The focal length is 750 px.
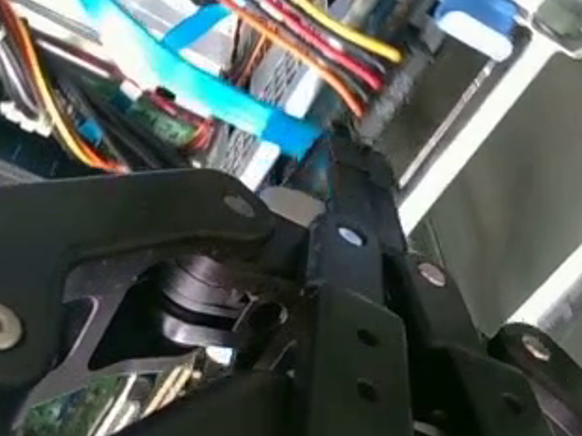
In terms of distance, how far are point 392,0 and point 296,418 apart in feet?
0.387

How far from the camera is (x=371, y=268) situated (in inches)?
4.44

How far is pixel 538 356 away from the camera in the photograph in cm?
11.4

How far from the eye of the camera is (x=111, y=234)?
0.091 m

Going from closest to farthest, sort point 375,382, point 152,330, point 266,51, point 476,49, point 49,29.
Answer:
point 375,382, point 152,330, point 476,49, point 266,51, point 49,29

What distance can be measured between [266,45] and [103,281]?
0.160 metres

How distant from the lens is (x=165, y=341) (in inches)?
4.19

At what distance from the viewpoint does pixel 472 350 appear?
0.357 ft

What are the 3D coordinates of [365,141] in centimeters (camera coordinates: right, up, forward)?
(1.7, 1.7, 16.8)

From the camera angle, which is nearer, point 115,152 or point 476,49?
point 476,49

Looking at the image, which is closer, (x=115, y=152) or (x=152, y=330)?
(x=152, y=330)

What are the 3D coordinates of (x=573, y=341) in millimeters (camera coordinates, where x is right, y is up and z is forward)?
(73, -32, 190)

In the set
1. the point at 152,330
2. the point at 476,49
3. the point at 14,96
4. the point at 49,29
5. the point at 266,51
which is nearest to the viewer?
the point at 152,330

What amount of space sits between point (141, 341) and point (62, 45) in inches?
7.73

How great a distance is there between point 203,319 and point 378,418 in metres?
0.037

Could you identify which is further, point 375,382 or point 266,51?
point 266,51

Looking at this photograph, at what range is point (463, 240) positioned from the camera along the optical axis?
28.4cm

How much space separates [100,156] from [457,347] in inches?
8.66

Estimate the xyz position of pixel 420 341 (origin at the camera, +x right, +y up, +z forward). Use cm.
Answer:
(1.9, -1.8, 10.8)

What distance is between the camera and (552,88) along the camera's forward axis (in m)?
0.264

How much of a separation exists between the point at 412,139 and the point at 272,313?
0.089 m

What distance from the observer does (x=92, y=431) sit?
0.341 meters

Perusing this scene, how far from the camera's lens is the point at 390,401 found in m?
0.082
